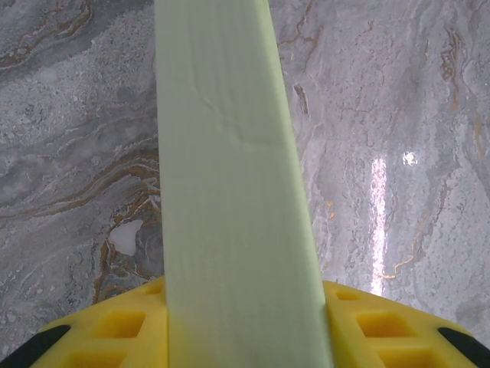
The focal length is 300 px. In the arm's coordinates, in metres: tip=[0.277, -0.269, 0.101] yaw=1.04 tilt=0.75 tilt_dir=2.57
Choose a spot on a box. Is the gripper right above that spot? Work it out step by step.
Box: pixel (230, 192)
Spot straight below the gripper: (252, 297)
Error right in the image ~ -0.007 m
Error up in the image ~ 0.026 m
Image right, in the arm's axes = (cos(yaw), sin(yaw)) = (cos(1.04), sin(1.04)) = (0.506, 0.862)
Image up, in the arm's axes = (-sin(yaw), cos(yaw)) = (-0.862, 0.506)
Move = error right * image right + error up * image up = -0.007 * (0.506, 0.862) + 0.026 * (-0.862, 0.506) = (-0.026, 0.007) m
Goal = tip + move = (0.277, -0.269) + (-0.026, 0.007) = (0.251, -0.262) m
Distance to move = sqrt((-0.026)**2 + 0.007**2) = 0.027 m
Lined up (within 0.02 m)? 0.027 >= 0.02, so no
